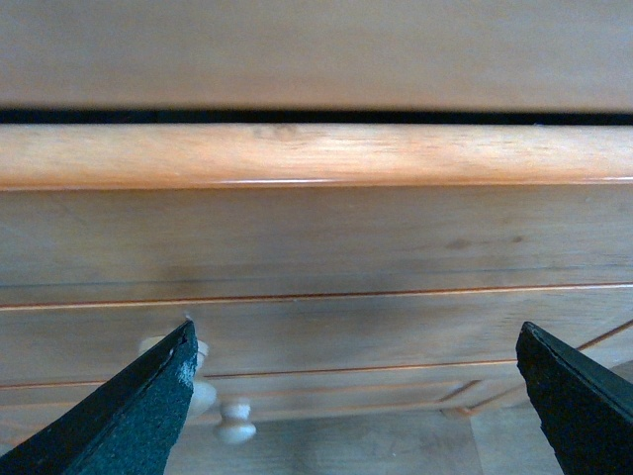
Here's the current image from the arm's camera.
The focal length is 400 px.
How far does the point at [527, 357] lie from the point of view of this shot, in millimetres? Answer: 95 millimetres
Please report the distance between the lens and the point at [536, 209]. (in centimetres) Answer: 8.0 centimetres
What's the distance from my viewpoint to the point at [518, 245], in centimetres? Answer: 9.1 centimetres
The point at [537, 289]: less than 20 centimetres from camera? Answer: yes
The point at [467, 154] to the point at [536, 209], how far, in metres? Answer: 0.022 metres
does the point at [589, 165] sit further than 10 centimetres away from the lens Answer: no
